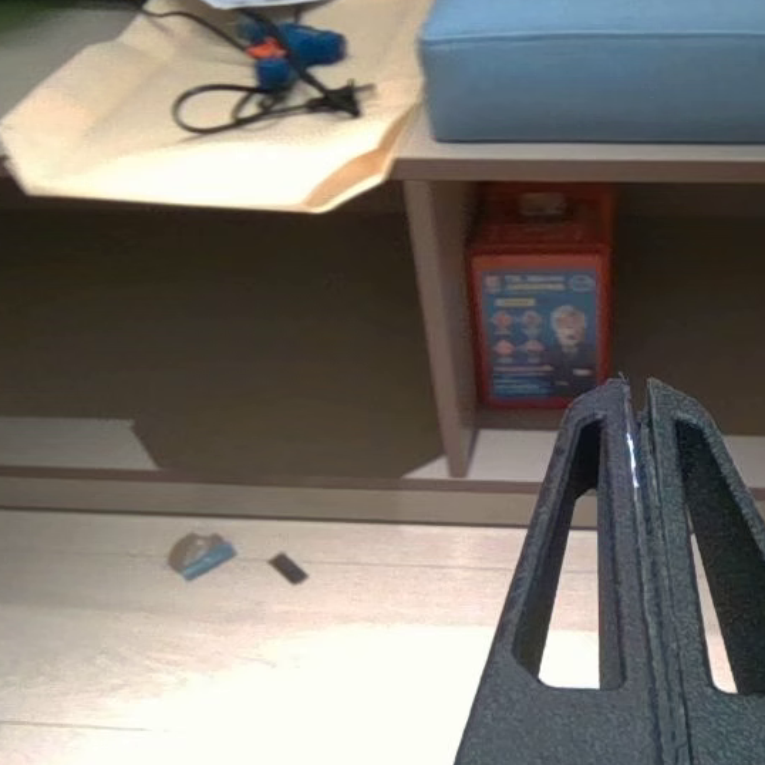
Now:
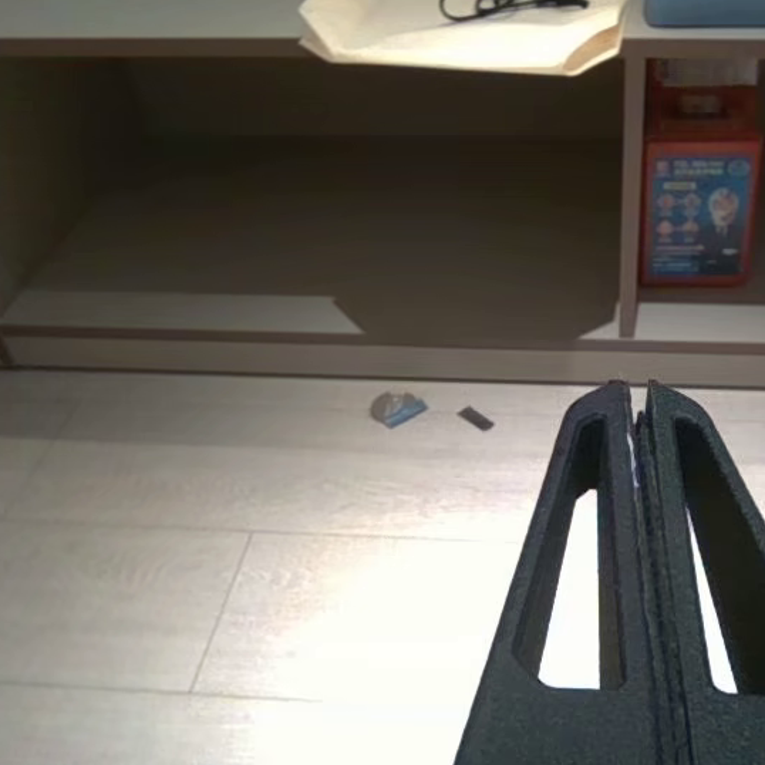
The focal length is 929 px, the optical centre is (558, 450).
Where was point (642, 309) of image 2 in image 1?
[482, 438]
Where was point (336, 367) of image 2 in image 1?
[136, 503]
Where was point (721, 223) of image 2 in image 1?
[568, 343]
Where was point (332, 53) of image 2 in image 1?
[28, 184]
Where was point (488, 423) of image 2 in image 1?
[301, 574]
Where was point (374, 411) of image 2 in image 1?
[174, 558]
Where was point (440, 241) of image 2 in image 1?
[267, 348]
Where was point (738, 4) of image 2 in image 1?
[536, 118]
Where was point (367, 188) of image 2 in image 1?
[198, 280]
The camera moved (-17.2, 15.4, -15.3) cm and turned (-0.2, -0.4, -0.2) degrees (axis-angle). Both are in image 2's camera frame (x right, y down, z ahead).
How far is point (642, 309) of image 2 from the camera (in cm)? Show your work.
Match in image 1: (482, 438)
Lens distortion: small
Corrected for the turn = (482, 438) rotated by (0.2, 0.4, 0.2) degrees = (489, 435)
Parallax in x = 489 - 642 = -153 px
Pixels from centre = 489 - 558 = -69 px
Depth = (focal length * move right - pixels from centre * move ahead) / parallax = (929 * (-17.2) - (-69) * (-15.3)) / (-153) = (-15978.8 - 1055.7) / (-153) = -17034.5 / (-153) = 111.3 cm
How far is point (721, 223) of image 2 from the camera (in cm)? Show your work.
Match in image 1: (568, 343)
Lens distortion: small
Corrected for the turn = (568, 343) rotated by (0.2, 0.4, 0.2) degrees = (575, 340)
Parallax in x = 575 - 721 = -146 px
Pixels from centre = 575 - 558 = 17 px
Depth = (focal length * move right - pixels from centre * move ahead) / parallax = (929 * (-17.2) - 17 * (-15.3)) / (-146) = (-15978.8 - (-260.1)) / (-146) = -15718.7 / (-146) = 107.7 cm
